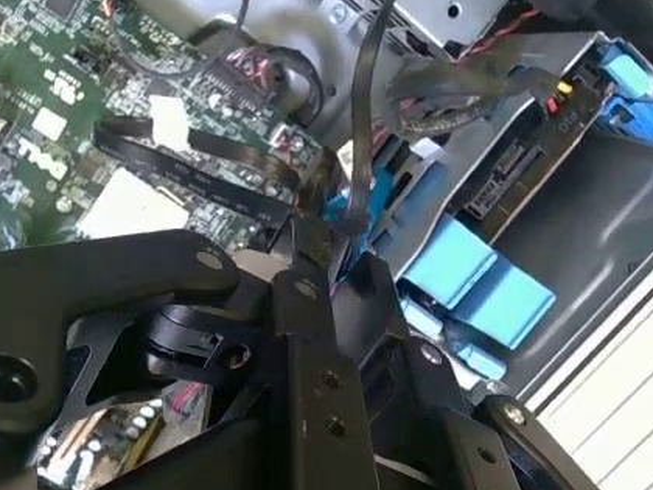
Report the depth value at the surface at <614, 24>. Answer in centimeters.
21.0
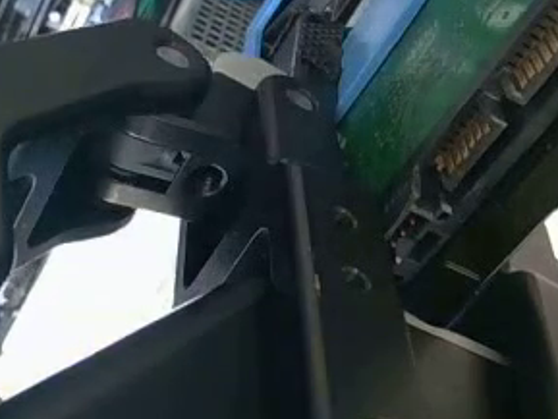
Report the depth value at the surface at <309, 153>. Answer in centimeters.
10.0
